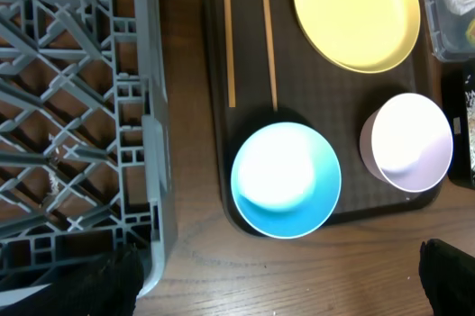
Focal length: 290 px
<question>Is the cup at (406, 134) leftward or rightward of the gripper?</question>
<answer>Right</answer>
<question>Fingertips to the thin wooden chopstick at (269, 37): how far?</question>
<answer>Approximately 31.2 centimetres</answer>
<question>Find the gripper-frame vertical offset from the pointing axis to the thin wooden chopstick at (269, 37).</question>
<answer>Up by 4.4 centimetres</answer>
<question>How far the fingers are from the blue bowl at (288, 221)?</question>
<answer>Approximately 23.5 centimetres</answer>
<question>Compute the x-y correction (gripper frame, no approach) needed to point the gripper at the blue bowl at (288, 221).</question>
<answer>Right by 1.5 centimetres, down by 13.9 centimetres</answer>
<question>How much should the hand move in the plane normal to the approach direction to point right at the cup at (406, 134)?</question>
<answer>Right by 17.3 centimetres, down by 7.4 centimetres</answer>
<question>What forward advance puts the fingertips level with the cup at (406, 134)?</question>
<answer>Approximately 28.8 centimetres</answer>
